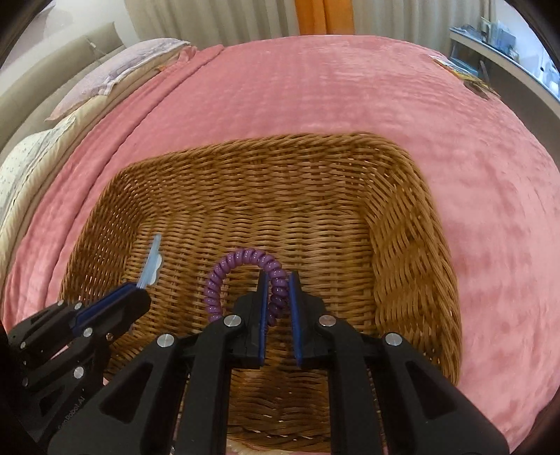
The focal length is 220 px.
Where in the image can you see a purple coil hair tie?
[242,276]

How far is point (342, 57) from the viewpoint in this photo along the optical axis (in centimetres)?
43.8

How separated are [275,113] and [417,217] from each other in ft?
0.854

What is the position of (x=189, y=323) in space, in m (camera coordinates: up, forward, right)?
(-0.074, 0.143, -0.068)

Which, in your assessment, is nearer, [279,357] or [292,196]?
[279,357]

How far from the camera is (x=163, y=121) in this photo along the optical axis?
370 millimetres

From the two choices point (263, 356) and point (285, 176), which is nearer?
point (263, 356)

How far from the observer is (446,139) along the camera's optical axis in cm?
21.2

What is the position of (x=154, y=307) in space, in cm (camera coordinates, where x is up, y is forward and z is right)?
(-6.9, 15.3, -10.6)

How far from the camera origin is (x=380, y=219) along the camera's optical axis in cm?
14.5

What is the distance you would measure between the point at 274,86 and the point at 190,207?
12.03 inches

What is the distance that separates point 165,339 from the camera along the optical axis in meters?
0.063

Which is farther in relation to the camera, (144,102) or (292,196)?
(144,102)

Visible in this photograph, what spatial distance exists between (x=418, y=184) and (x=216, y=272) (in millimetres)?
135

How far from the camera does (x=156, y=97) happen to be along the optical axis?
1.562ft

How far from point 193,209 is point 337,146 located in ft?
0.474

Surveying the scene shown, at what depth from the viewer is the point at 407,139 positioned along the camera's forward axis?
8.63 inches

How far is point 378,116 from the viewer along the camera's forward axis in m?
0.251
